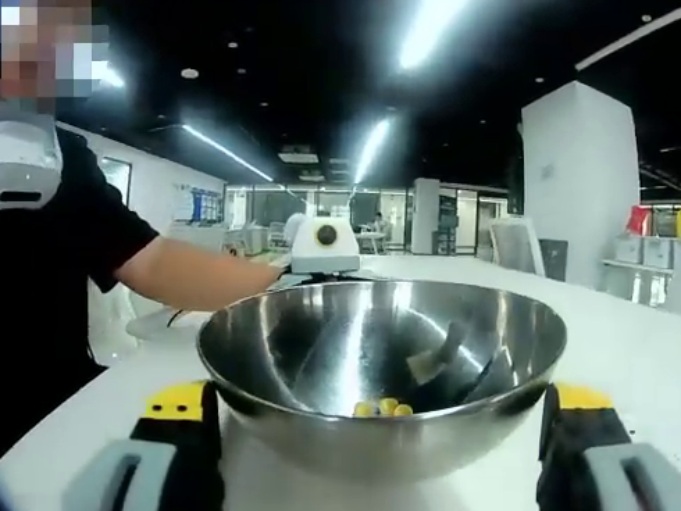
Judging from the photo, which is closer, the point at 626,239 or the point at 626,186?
the point at 626,239

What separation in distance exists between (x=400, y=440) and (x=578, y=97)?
132.20 inches

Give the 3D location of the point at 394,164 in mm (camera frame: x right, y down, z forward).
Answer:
(1130, -1981, 6074)

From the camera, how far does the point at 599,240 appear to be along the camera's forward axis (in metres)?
1.95

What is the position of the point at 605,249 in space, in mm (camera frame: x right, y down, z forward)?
(2500, -44, 1951)

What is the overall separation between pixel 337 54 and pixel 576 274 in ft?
11.03

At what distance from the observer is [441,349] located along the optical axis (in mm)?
196

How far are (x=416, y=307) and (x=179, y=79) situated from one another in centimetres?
407.8

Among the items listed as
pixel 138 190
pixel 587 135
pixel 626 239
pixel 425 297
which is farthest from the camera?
pixel 138 190

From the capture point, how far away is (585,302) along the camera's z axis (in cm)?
62.6

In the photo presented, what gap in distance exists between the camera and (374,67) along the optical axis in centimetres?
282.1

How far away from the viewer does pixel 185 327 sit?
0.50 m

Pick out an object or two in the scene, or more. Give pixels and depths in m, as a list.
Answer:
- white pillar (576, 178): 2.117 m
- forearm (193, 278): 0.414 m

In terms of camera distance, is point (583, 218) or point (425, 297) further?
point (583, 218)

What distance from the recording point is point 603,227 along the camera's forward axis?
194.3 centimetres

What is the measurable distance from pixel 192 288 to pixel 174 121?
16.495ft

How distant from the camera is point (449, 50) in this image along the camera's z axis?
7.540ft

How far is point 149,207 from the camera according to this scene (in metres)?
5.34
